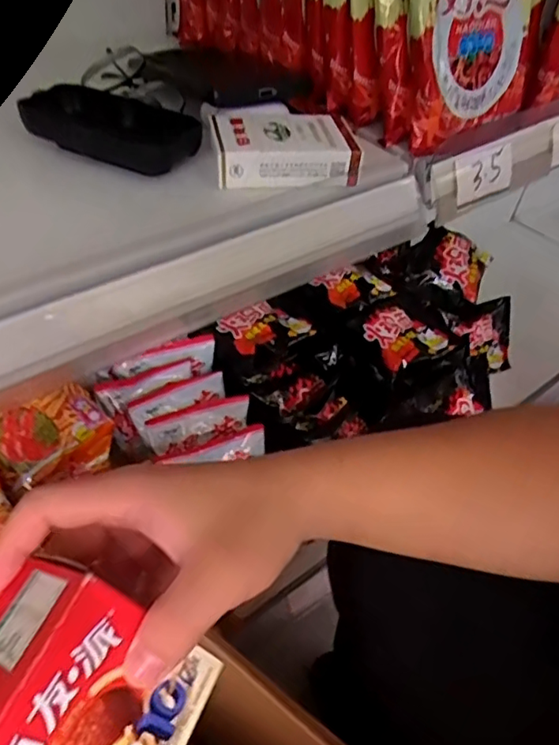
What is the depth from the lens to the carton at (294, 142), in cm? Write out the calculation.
Edge pixels: (214, 150), (360, 147)
Actual span parallel to the image plane ≈ 9.1 cm
Span in the image = √((360 − 214)² + (150 − 147)²) = 146 px
Focal length ≈ 600 px
Depth = focal length × actual span / span in the image = 600 × 9.1 / 146 = 37.4 cm
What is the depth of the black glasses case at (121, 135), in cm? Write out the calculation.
Edge pixels: (18, 99), (195, 153)
Actual span parallel to the image plane ≈ 11.7 cm
Span in the image = √((195 − 18)² + (153 − 99)²) = 185 px
Depth = focal length × actual span / span in the image = 600 × 11.7 / 185 = 37.9 cm
